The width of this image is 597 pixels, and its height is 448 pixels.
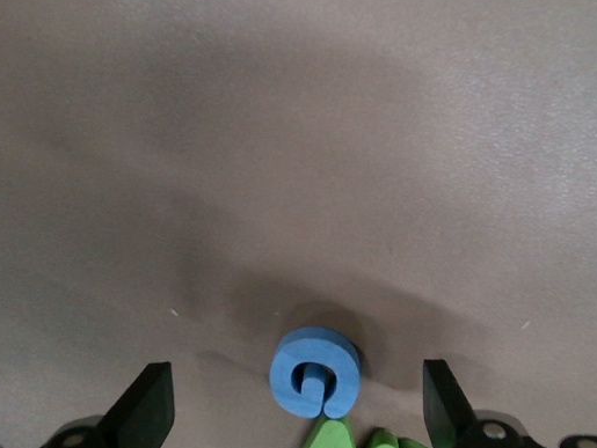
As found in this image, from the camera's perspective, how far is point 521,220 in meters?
0.138

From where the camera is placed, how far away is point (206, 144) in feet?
0.480

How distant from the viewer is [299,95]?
0.138m

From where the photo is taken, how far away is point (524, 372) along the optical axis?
151 millimetres

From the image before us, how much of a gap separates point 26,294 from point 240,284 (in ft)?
0.265

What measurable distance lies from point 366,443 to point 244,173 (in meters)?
0.109

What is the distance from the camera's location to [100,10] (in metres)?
0.140

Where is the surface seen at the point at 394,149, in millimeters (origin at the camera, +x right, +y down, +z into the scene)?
(30, -23, 138)

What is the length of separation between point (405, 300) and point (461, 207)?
36 millimetres

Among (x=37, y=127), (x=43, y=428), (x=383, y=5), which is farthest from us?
(x=43, y=428)

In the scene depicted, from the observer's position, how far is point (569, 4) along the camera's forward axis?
121 millimetres

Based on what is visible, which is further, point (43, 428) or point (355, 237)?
point (43, 428)

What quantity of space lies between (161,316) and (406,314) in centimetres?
8.7

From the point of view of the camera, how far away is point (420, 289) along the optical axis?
0.488ft

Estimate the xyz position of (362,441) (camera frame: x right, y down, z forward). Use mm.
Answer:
(24, 81, 167)

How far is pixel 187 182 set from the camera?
0.151 meters

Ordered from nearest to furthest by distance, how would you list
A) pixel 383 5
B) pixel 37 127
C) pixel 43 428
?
pixel 383 5
pixel 37 127
pixel 43 428

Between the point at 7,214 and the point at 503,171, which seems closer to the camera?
the point at 503,171

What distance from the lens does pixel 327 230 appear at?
5.83 inches

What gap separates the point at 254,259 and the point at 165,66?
0.225ft

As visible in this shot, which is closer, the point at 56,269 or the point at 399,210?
the point at 399,210

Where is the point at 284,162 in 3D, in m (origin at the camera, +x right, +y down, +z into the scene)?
(-0.004, -0.020, 0.144)

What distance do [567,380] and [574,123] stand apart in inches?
3.44
